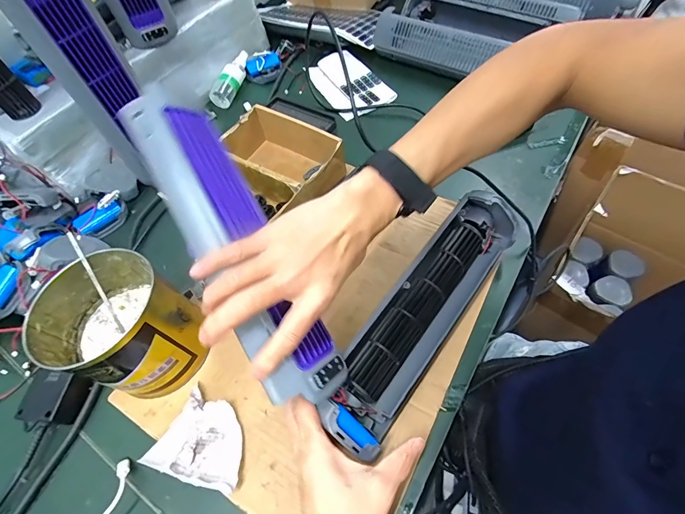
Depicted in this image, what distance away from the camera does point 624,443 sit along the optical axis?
0.210 metres

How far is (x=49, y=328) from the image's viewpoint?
13.67 inches

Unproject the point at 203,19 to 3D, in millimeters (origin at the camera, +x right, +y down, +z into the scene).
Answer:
(-247, -422, 629)

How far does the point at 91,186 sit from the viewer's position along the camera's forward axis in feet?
1.822

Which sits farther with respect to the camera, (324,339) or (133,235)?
(133,235)

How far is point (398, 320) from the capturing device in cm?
35.9

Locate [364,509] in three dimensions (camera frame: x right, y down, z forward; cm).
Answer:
(1.6, 18.3, 25.7)

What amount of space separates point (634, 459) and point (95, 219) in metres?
0.643

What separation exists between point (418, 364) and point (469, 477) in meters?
0.133

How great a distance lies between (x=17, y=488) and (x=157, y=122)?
396 millimetres

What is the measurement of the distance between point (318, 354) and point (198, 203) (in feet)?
0.513

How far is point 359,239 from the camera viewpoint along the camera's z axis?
11.16 inches

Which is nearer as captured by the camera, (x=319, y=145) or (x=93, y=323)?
(x=93, y=323)

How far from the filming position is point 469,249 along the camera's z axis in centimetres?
40.4

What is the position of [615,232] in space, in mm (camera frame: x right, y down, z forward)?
(681, -62, 885)

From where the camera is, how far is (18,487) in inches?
14.23

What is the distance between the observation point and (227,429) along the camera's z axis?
0.366 m

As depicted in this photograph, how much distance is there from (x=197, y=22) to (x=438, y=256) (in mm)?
589

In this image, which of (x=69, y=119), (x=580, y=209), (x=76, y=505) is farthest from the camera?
(x=580, y=209)

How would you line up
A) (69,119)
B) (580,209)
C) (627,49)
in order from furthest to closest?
(580,209) → (69,119) → (627,49)

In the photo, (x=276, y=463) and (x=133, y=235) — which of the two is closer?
(x=276, y=463)

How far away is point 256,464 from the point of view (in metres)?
0.351

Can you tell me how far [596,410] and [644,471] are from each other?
53mm
